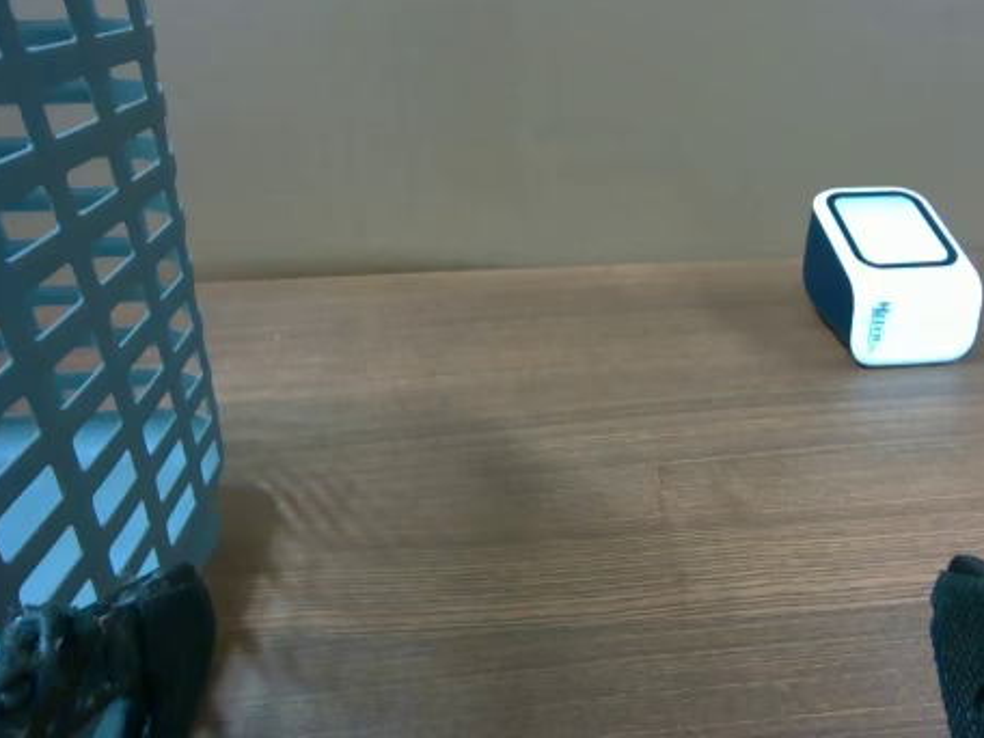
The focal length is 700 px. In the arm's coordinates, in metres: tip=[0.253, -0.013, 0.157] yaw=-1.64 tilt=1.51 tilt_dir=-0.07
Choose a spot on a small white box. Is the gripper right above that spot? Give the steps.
Small white box: pixel (892, 283)
Spot straight below the gripper: below the picture
Offset right in the picture ≈ 0.200 m
Offset up in the picture ≈ 0.349 m
Picture right, in the arm's axes = (cos(yaw), sin(yaw)) = (cos(-1.64), sin(-1.64)) = (-0.069, -0.998)
Picture up, in the arm's axes = (-sin(yaw), cos(yaw)) = (0.998, -0.069)
Move = offset right * picture right + offset up * picture up = 0.200 * (-0.069, -0.998) + 0.349 * (0.998, -0.069) = (0.335, -0.224) m
New position = tip + move = (0.253, -0.013) + (0.335, -0.224) = (0.588, -0.237) m
Length of the move = sqrt(0.335^2 + (-0.224)^2) = 0.403 m
Lined up (within 0.02 m)? 0.403 >= 0.02, so no
